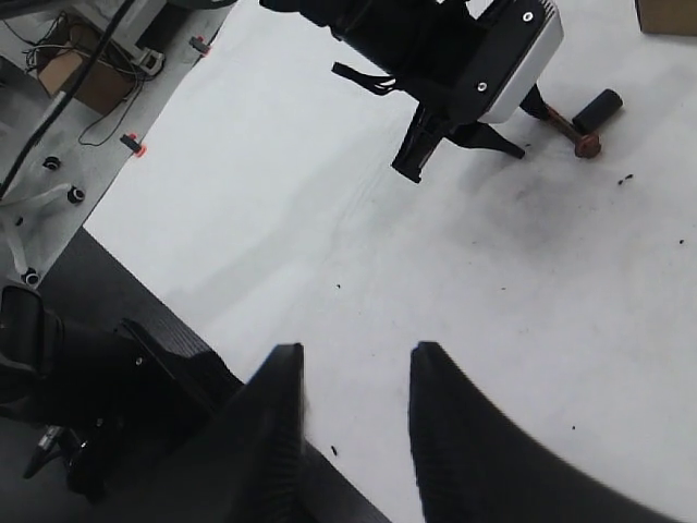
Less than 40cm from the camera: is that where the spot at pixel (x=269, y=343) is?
Nope
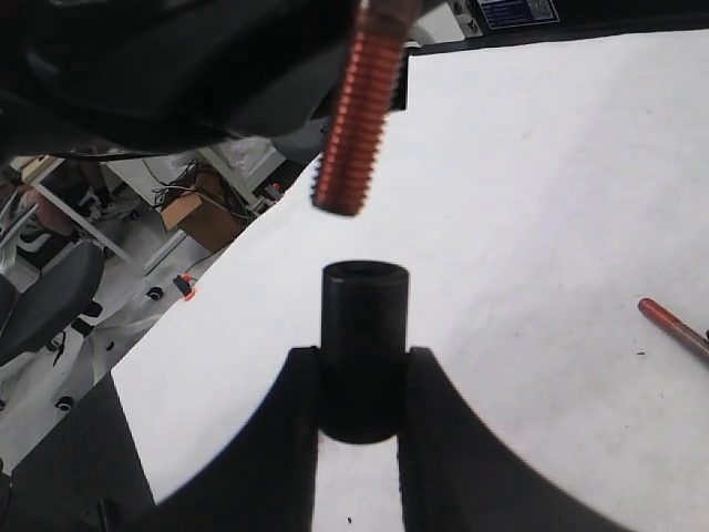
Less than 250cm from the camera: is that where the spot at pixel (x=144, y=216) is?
Nope
